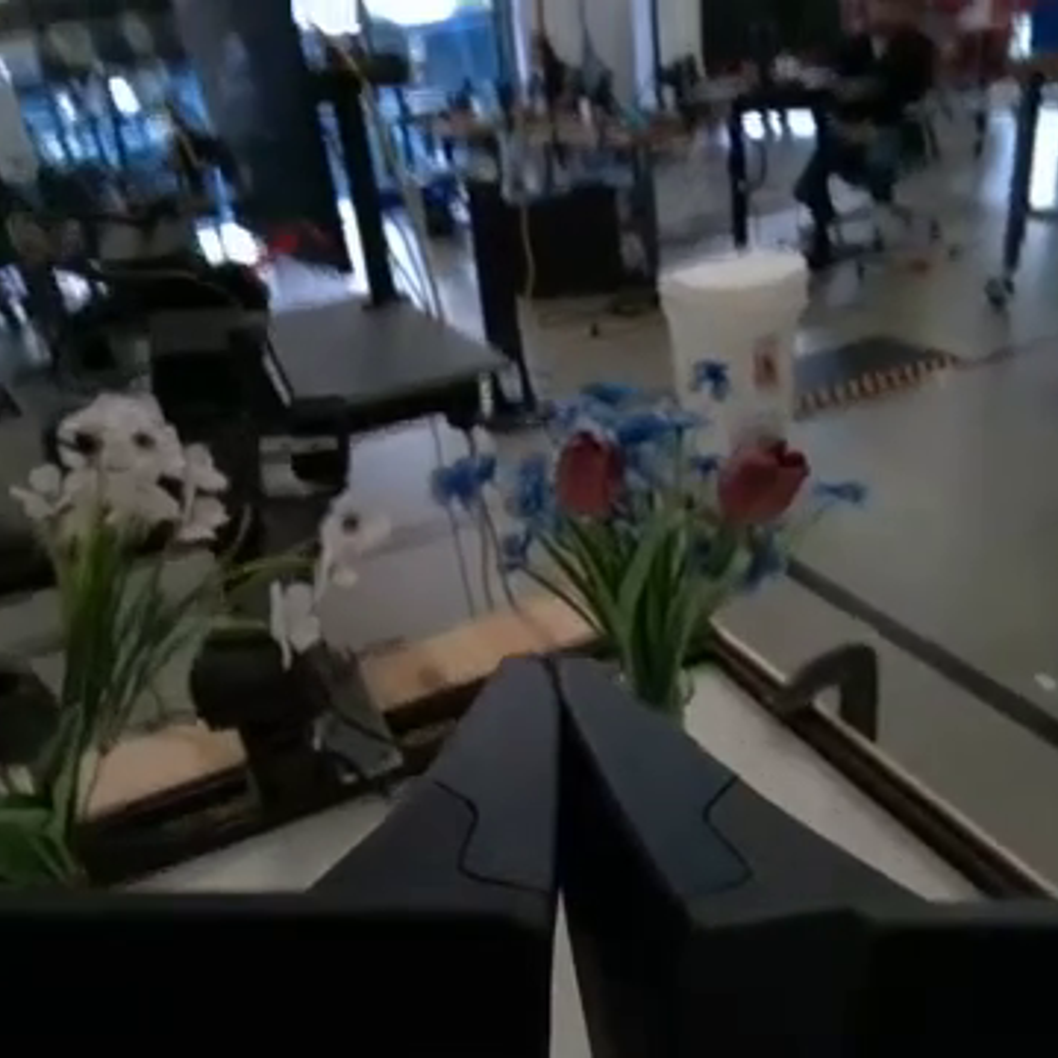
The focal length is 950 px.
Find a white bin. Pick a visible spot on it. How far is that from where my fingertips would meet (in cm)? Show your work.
Where the fingertips would meet: pixel (556, 690), depth ≈ 10.9 cm
White bin: pixel (733, 295), depth ≈ 298.7 cm
Forward = object depth - fingertip depth = 298.7 - 10.9 = 287.8 cm
Right of the fingertips ≈ 84.1 cm
Down from the fingertips ≈ -76.0 cm
Distance = √(forward² + right² + down²) = √(287.8² + 84.1² + (-76.0)²) = 309.3 cm
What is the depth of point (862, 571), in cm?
254.0
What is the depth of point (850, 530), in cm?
273.8
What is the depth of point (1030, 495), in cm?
277.2
